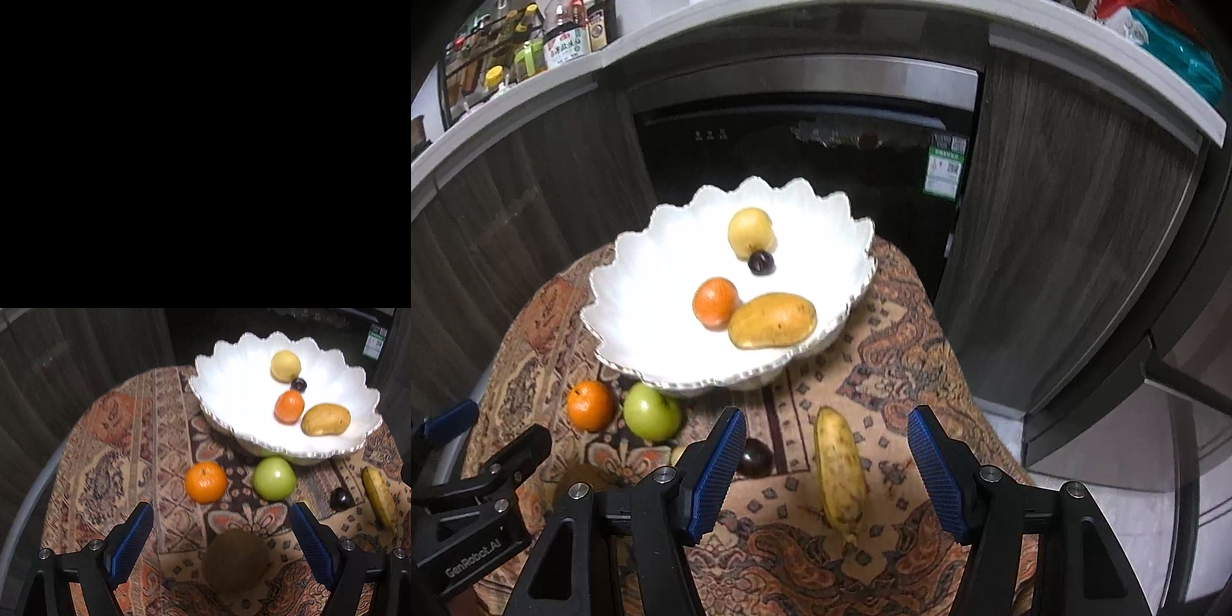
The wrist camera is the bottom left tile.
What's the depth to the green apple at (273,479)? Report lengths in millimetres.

199 mm

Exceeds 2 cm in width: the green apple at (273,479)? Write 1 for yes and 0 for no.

1

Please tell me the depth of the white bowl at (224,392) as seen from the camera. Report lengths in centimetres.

30.1 cm

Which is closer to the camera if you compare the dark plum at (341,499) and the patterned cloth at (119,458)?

the dark plum

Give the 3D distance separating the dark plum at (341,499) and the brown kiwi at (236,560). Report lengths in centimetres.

13.9 cm

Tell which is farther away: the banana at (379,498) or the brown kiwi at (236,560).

the banana

